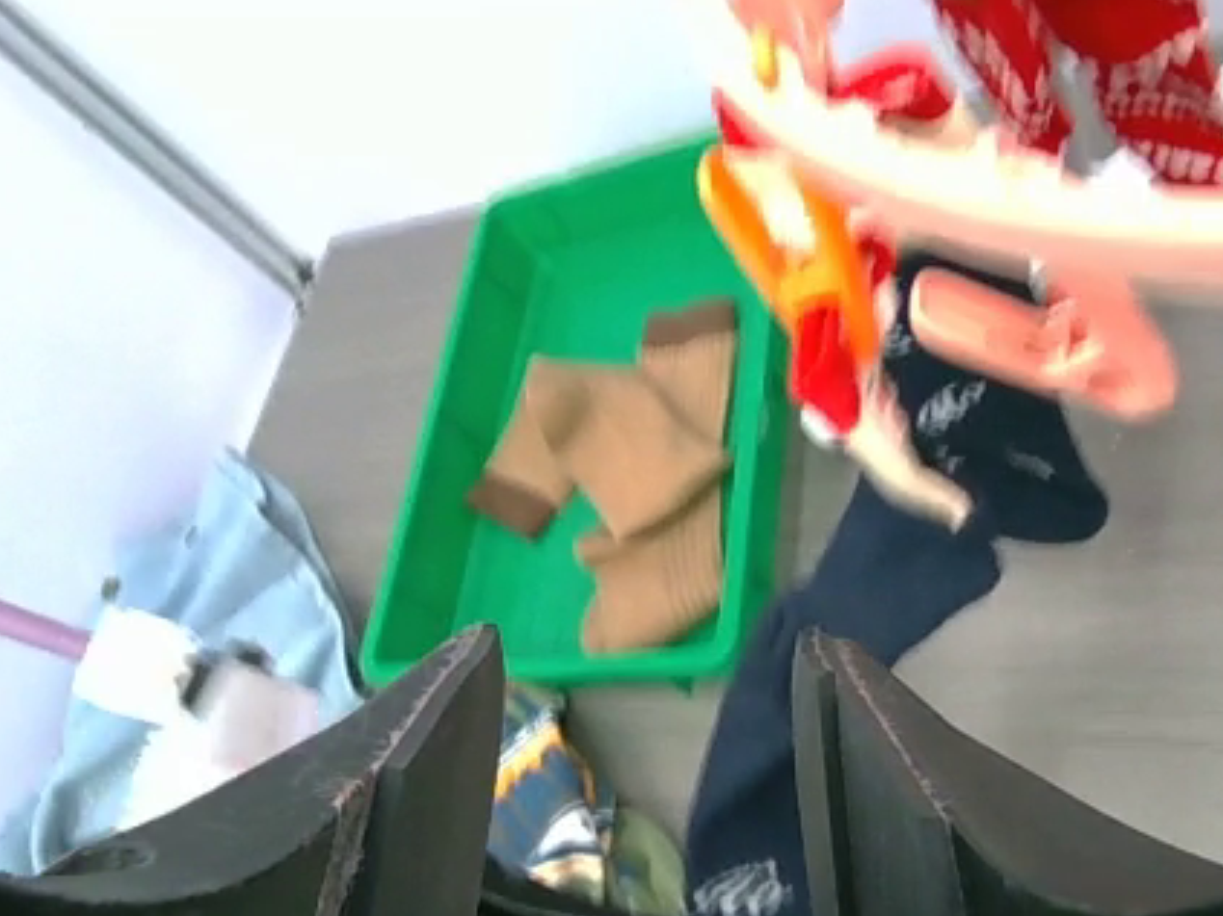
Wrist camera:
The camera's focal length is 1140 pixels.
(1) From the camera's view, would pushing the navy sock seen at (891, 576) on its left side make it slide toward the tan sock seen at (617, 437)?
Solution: no
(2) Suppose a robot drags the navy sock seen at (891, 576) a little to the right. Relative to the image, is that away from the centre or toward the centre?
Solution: away from the centre
